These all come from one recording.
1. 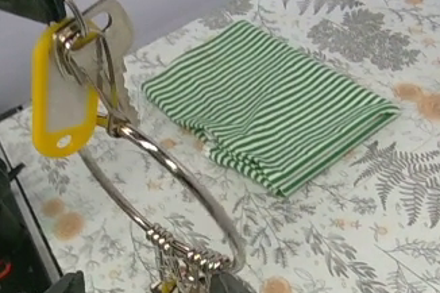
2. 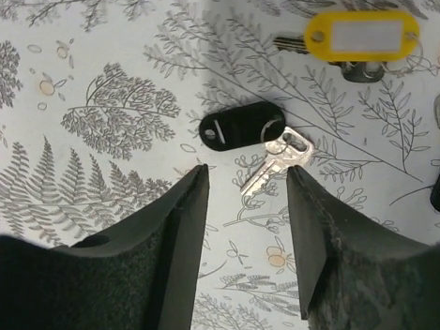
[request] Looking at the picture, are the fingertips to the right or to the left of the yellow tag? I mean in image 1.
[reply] Right
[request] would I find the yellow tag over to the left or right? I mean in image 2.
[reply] Right
